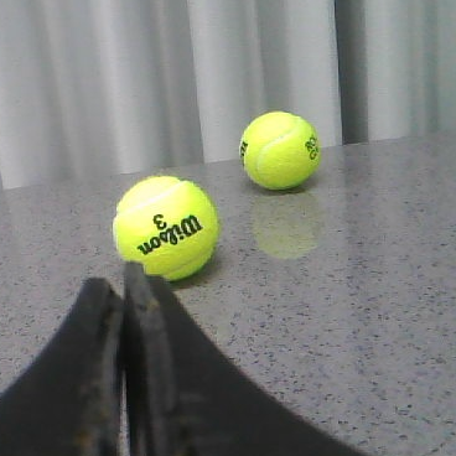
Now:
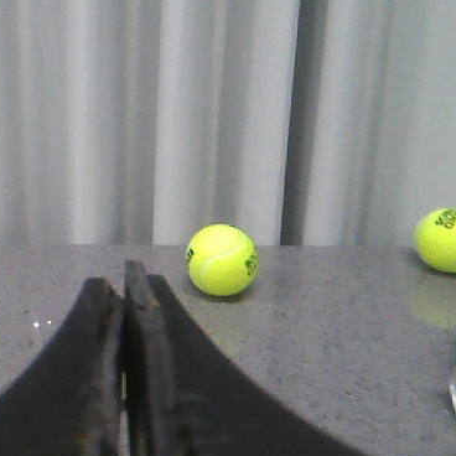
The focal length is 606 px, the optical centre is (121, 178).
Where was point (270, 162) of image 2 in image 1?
[320, 54]
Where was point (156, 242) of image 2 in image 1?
[208, 160]
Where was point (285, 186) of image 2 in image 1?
[341, 81]
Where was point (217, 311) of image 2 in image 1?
[282, 201]
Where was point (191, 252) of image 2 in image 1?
[244, 144]
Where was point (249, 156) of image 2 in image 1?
[296, 52]
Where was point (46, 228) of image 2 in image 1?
[91, 163]
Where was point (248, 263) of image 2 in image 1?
[309, 145]
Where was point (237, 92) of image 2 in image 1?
out of view
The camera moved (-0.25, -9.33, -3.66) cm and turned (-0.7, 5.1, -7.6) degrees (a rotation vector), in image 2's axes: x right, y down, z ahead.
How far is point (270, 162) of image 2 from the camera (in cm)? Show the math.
Same point in image 1: (320, 54)
Lens distortion: small
With the camera's turn undone = (320, 54) rotated by (0.7, -5.1, 7.6) degrees = (277, 73)
Shift in y = 73 − 162 = -89 px
Pixels from centre = 73 − 178 = -105 px
Depth = (focal length × move down − pixels from centre × move ahead) / shift = (606 × (-9.33) − (-105) × (-3.66)) / (-89) = (-5653.98 − 384.3) / (-89) = -6038.28 / (-89) = 67.8 cm
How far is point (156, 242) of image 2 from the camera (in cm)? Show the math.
Same point in image 1: (208, 160)
Lens distortion: small
With the camera's turn undone = (208, 160) rotated by (0.7, -5.1, 7.6) degrees = (156, 161)
Shift in y = 161 − 242 = -81 px
Pixels from centre = 161 − 178 = -17 px
Depth = (focal length × move down − pixels from centre × move ahead) / shift = (606 × (-9.33) − (-17) × (-3.66)) / (-81) = (-5653.98 − 62.22) / (-81) = -5716.2 / (-81) = 70.6 cm
